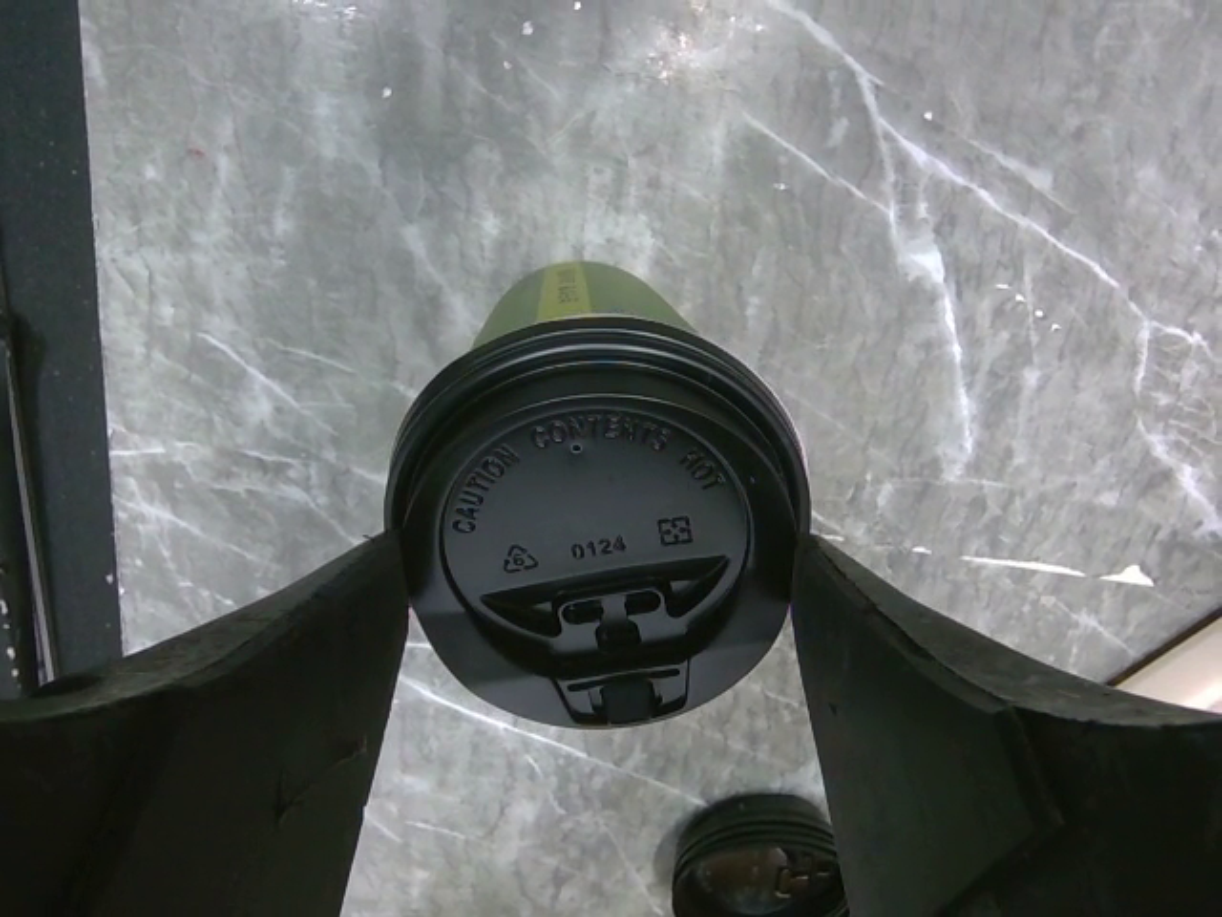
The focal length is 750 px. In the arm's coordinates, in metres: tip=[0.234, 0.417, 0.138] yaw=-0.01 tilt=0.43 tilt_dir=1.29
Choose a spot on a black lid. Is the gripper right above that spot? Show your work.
Black lid: pixel (596, 497)
Going straight down, the gripper lands at: (598, 547)
Offset right in the image ~ -0.001 m
Offset up in the image ~ 0.015 m
Image right, in the arm's axes = (cos(yaw), sin(yaw)) = (cos(-0.01), sin(-0.01)) = (1.000, -0.010)
Image up, in the arm's axes = (-sin(yaw), cos(yaw)) = (0.010, 1.000)
Move = offset right * image right + offset up * image up = -0.001 * (1.000, -0.010) + 0.015 * (0.010, 1.000) = (-0.001, 0.015) m
Target = tip + move = (0.234, 0.417) + (-0.001, 0.015) = (0.233, 0.432) m
Distance to move = sqrt((-0.001)**2 + 0.015**2) = 0.015 m
Lined up (within 0.02 m)? 0.015 < 0.02, so yes
